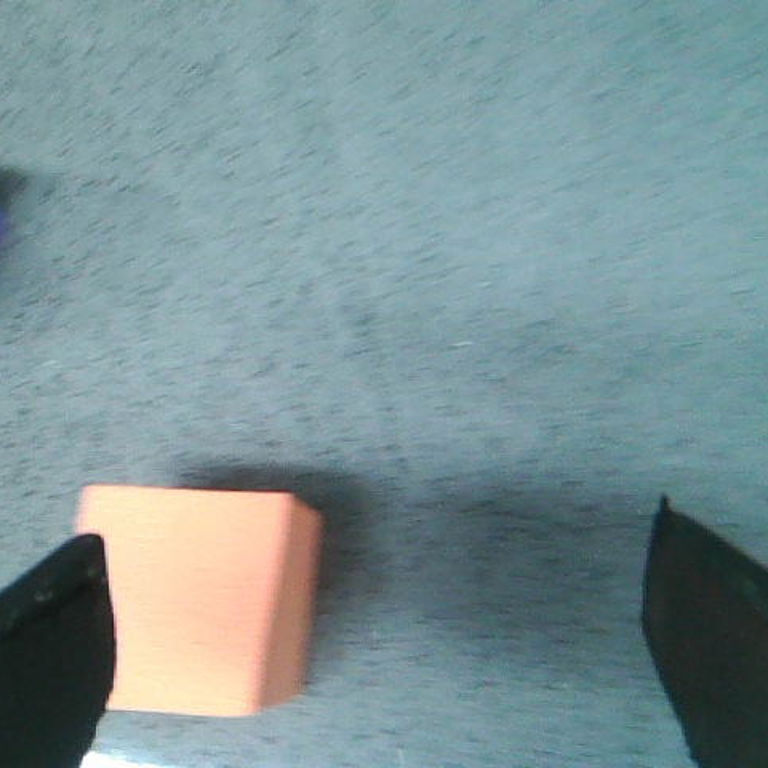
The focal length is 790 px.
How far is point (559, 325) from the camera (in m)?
0.30
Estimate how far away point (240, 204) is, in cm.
32.6
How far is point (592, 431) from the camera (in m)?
0.29
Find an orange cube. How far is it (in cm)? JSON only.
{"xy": [212, 568], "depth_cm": 22.0}
